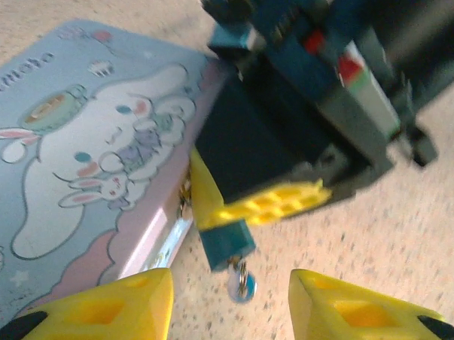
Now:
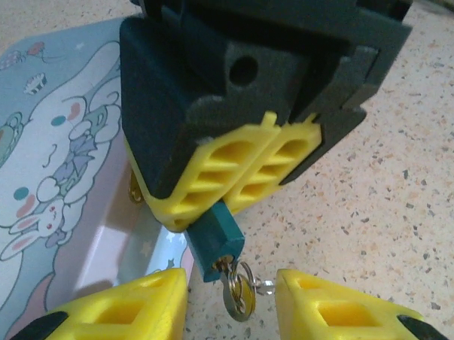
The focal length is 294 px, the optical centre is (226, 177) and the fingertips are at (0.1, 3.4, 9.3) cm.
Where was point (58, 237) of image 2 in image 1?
[121, 203]
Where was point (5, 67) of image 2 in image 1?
[66, 37]
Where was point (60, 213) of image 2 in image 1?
[124, 185]
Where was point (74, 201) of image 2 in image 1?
[138, 181]
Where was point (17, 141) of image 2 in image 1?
[79, 110]
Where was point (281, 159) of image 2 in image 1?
[297, 204]
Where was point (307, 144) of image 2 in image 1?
[316, 200]
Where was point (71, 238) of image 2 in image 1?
[135, 207]
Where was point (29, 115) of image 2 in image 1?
[93, 93]
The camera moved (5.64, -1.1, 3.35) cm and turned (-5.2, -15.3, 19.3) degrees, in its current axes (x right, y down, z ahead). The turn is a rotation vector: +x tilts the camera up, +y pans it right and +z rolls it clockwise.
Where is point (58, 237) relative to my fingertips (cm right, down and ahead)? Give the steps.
In image 1: (121, 203)
Lens distortion: small
With the camera's turn undone = (121, 203) rotated by (5.2, 15.3, -19.3) degrees = (212, 194)
Disparity in x = 212 - 58 = 154 px
Pixels from centre = 212 - 226 = -14 px
Depth = (focal length * move right - pixels from centre * move ahead) / disparity = (294 * 5.64 - (-14) * 3.35) / 154 = (1658.16 - (-46.9)) / 154 = 1705.06 / 154 = 11.1 cm
Right of the camera = (x - centre x) * depth / focal length = (58 - 226) * 11.1 / 294 = -6.3 cm
Down from the camera = (y - centre y) * depth / focal length = (237 - 177) * 11.1 / 294 = 2.3 cm
From the fingertips = (right, down, depth) - fingertips = (-6.3, 2.3, 11.1) - (0.1, 3.4, 9.3) = (-6.4, -1.1, 1.8) cm
Is that point where the fingertips would close? no
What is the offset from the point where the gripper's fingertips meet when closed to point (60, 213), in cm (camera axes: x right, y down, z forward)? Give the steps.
In image 1: (124, 185)
Lens distortion: small
With the camera's turn undone = (124, 185) rotated by (5.2, 15.3, -19.3) degrees = (209, 178)
Disparity in x = 209 - 60 = 149 px
Pixels from centre = 209 - 226 = -17 px
Depth = (focal length * move right - pixels from centre * move ahead) / disparity = (294 * 5.64 - (-17) * 3.35) / 149 = (1658.16 - (-56.95)) / 149 = 1715.11 / 149 = 11.5 cm
Right of the camera = (x - centre x) * depth / focal length = (60 - 226) * 11.5 / 294 = -6.5 cm
Down from the camera = (y - centre y) * depth / focal length = (213 - 177) * 11.5 / 294 = 1.4 cm
From the fingertips = (right, down, depth) - fingertips = (-6.5, 1.4, 11.5) - (0.1, 3.4, 9.3) = (-6.6, -2.0, 2.2) cm
Is that point where the fingertips would close? no
